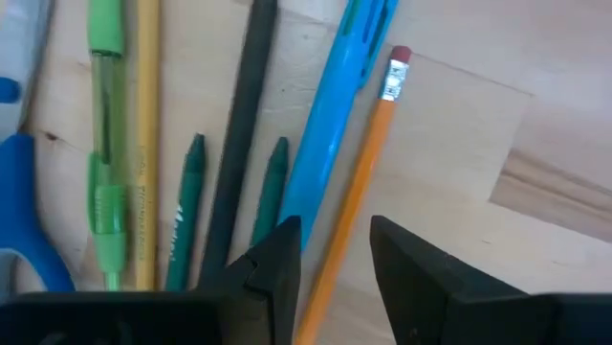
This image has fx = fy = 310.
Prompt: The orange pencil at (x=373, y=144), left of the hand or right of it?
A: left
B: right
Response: B

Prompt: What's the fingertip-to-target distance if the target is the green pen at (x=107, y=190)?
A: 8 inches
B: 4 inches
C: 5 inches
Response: B

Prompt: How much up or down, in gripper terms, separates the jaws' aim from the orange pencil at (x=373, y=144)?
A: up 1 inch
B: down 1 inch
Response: A

